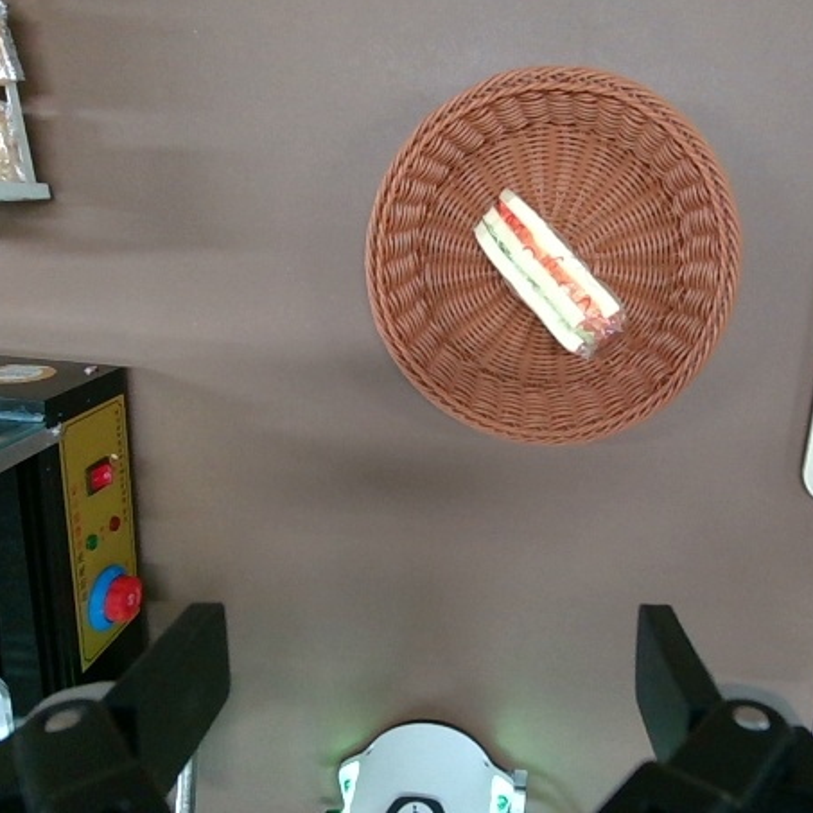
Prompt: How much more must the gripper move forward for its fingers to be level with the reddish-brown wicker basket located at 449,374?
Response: About 43.5 cm.

